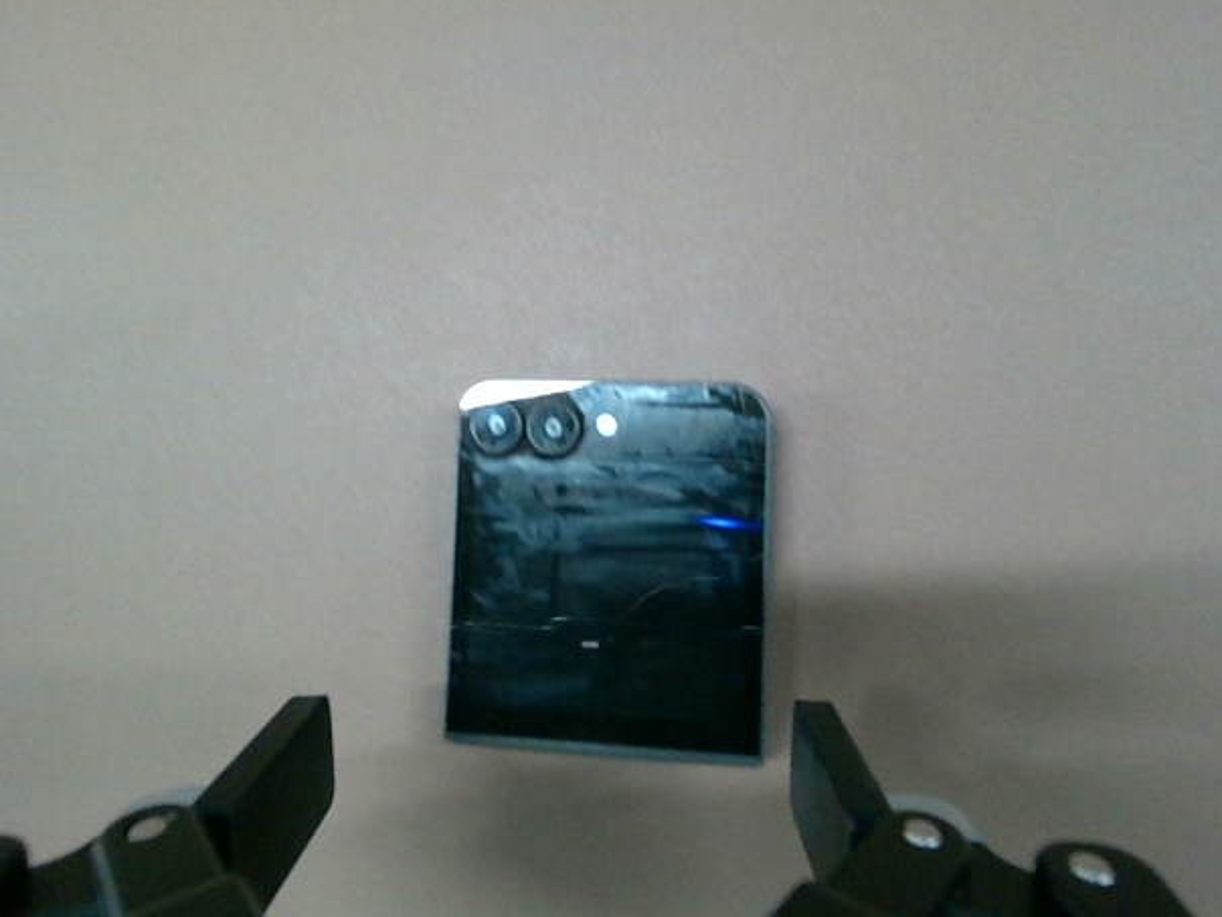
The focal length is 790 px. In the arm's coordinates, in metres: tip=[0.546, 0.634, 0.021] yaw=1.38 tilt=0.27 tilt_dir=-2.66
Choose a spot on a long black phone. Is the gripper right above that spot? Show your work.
Long black phone: at (612, 496)
Spot straight below the gripper: (584, 701)
Error right in the image ≈ 0.007 m
Error up in the image ≈ 0.046 m
Image right, in the arm's axes = (cos(yaw), sin(yaw)) = (cos(1.38), sin(1.38)) = (0.190, 0.982)
Image up, in the arm's axes = (-sin(yaw), cos(yaw)) = (-0.982, 0.190)
Move = error right × image right + error up × image up = 0.007 × (0.190, 0.982) + 0.046 × (-0.982, 0.190) = (-0.044, 0.016) m
New position = tip + move = (0.546, 0.634) + (-0.044, 0.016) = (0.502, 0.650) m
Length of the move = √((-0.044)² + 0.016²) = 0.047 m
Lined up (within 0.02 m)? 0.047 ≥ 0.02, so no
